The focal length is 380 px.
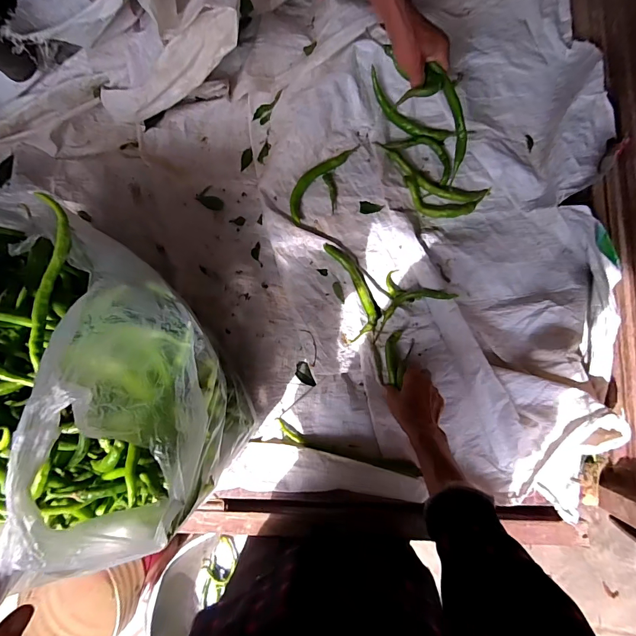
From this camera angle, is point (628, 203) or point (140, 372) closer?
point (140, 372)

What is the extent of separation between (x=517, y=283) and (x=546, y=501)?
364mm

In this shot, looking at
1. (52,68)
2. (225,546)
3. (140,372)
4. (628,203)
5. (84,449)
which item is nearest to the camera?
(140,372)

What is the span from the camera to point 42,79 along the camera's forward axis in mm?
678

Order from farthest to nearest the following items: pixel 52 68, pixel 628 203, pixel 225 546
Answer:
pixel 225 546
pixel 52 68
pixel 628 203

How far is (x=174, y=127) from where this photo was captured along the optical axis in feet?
2.308

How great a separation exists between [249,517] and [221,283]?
41.9cm

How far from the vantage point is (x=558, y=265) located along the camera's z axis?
658 millimetres

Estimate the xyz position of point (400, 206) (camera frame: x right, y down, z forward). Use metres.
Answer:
(0.150, -0.203, 0.696)

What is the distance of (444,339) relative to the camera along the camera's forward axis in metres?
0.659

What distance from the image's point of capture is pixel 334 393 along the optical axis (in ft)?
2.142

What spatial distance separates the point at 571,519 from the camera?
2.006 ft

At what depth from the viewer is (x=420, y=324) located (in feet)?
2.217

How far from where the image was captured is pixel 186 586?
1206mm

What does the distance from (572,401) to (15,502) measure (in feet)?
2.164

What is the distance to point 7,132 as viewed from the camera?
0.681m

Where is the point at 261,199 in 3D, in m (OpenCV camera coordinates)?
(-0.104, -0.219, 0.703)

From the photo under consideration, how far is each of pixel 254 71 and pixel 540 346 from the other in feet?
2.261

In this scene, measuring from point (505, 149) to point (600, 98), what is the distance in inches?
5.84

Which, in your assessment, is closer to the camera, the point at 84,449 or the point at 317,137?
the point at 84,449

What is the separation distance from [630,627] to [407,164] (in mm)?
1461

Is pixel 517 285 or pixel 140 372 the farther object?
pixel 517 285

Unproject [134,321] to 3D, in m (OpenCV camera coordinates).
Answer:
(-0.173, 0.003, 0.358)
